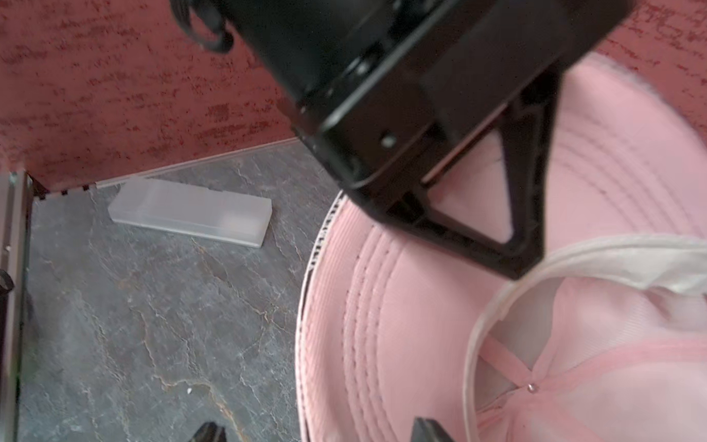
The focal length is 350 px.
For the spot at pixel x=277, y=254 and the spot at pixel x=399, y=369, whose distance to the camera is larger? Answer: Probably the spot at pixel x=277, y=254.
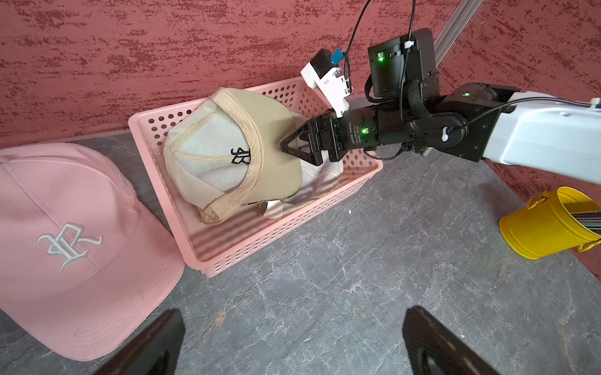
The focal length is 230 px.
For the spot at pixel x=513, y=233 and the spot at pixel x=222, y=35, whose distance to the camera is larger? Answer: Probably the spot at pixel x=513, y=233.
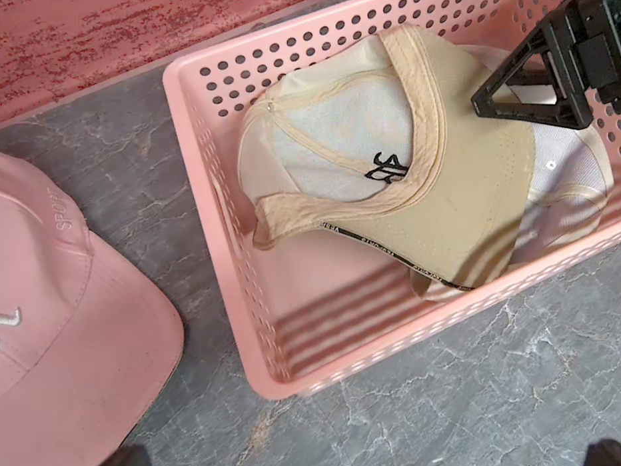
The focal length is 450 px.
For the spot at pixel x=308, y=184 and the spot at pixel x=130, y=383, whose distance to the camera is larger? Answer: Probably the spot at pixel x=308, y=184.
